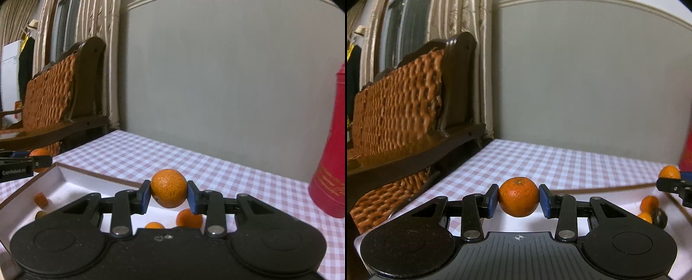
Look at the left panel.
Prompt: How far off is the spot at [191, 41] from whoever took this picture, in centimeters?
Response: 42.5 centimeters

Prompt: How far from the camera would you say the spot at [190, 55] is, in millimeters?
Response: 444 millimeters

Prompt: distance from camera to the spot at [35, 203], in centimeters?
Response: 19.6 centimeters

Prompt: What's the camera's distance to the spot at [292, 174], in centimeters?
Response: 36.3 centimeters

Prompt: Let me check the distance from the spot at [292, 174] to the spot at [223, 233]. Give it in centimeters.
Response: 45.6 centimeters

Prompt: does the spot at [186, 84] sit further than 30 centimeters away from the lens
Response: yes

